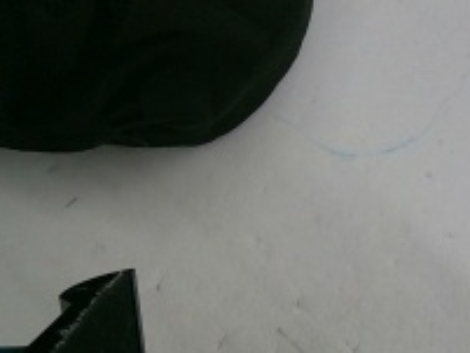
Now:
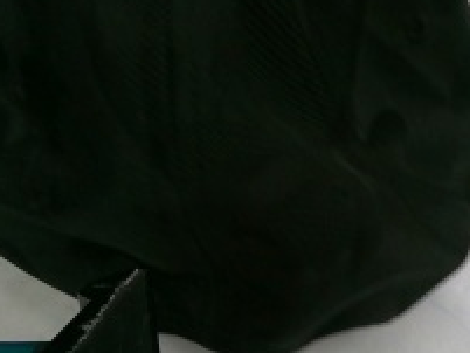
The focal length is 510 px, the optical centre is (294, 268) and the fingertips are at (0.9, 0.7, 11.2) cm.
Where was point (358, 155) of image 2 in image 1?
out of view
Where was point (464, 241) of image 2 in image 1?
[296, 47]
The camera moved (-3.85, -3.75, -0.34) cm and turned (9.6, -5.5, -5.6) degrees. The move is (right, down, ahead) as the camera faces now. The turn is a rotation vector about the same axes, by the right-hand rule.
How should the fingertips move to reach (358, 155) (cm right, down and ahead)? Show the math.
In image 1: out of view, so can't triangulate
Estimated depth: about 15.5 cm
Right of the camera = (x - centre x) * depth / focal length = (358 - 294) * 15.5 / 510 = 1.9 cm
Down from the camera = (y - centre y) * depth / focal length = (155 - 268) * 15.5 / 510 = -3.4 cm
From the fingertips = (right, down, depth) - fingertips = (1.9, -3.4, 15.5) - (0.9, 0.7, 11.2) = (1.0, -4.1, 4.3) cm
If I closed now, would that point be between the fingertips? no
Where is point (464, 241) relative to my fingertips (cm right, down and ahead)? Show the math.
In image 1: (296, 47)
Lens distortion: small
With the camera's turn undone = (296, 47) rotated by (-9.6, 5.5, 5.6) degrees = (360, 145)
Parallax in x = 360 - 464 = -104 px
Pixels from centre = 360 - 294 = 66 px
Depth = (focal length * move right - pixels from centre * move ahead) / parallax = (510 * (-3.85) - 66 * (-0.34)) / (-104) = (-1963.5 - (-22.44)) / (-104) = -1941.06 / (-104) = 18.7 cm
Right of the camera = (x - centre x) * depth / focal length = (464 - 294) * 18.7 / 510 = 6.2 cm
Down from the camera = (y - centre y) * depth / focal length = (241 - 268) * 18.7 / 510 = -1.0 cm
From the fingertips = (right, down, depth) - fingertips = (6.2, -1.0, 18.7) - (0.9, 0.7, 11.2) = (5.3, -1.7, 7.5) cm
If I closed now, would that point be between the fingertips? no
